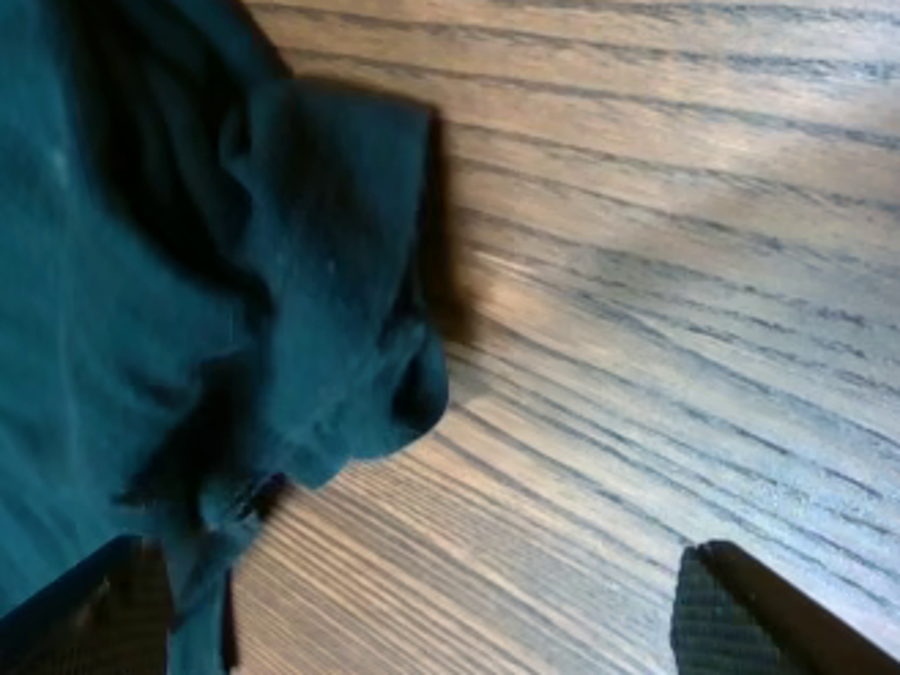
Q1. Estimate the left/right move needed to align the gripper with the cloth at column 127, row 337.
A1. Left 6 cm

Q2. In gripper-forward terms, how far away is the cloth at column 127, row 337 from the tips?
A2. 9 cm

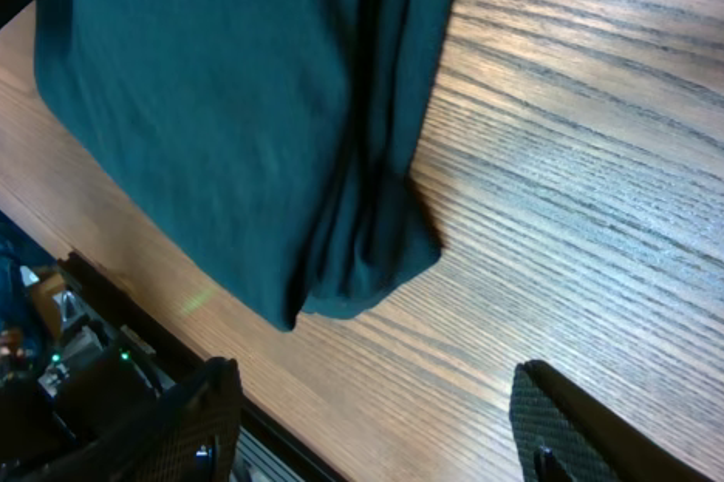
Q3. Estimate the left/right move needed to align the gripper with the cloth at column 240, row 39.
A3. Left 4 cm

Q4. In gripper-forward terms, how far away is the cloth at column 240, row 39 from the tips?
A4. 8 cm

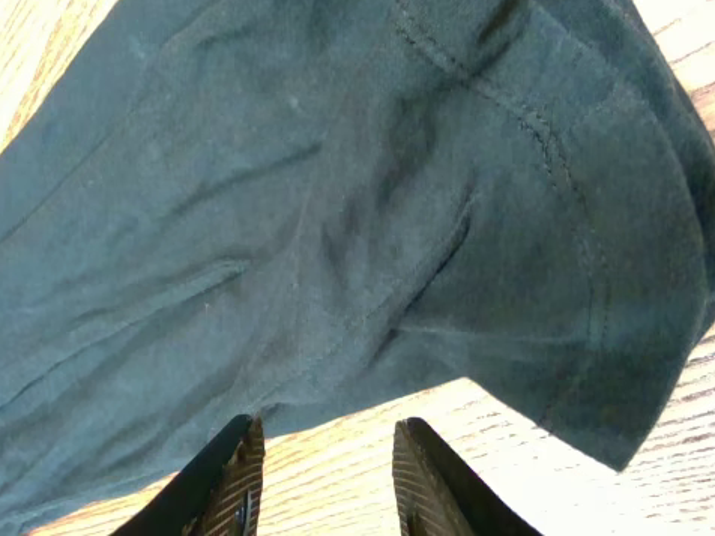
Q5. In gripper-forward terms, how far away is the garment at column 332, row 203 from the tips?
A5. 7 cm

